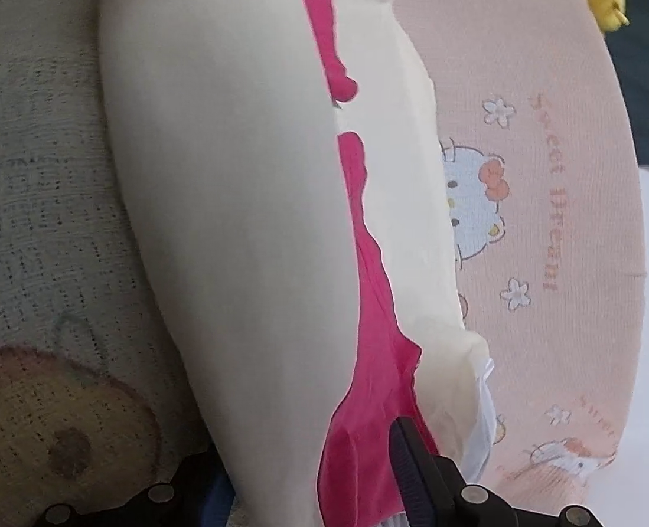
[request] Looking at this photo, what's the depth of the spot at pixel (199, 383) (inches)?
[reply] 3.3in
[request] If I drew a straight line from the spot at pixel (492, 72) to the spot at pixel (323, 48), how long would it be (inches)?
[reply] 16.4in
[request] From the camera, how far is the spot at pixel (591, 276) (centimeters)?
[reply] 49.0cm
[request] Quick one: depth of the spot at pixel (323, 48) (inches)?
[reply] 8.1in
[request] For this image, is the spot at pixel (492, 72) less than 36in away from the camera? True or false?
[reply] true
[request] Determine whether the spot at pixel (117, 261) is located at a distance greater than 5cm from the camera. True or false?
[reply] true
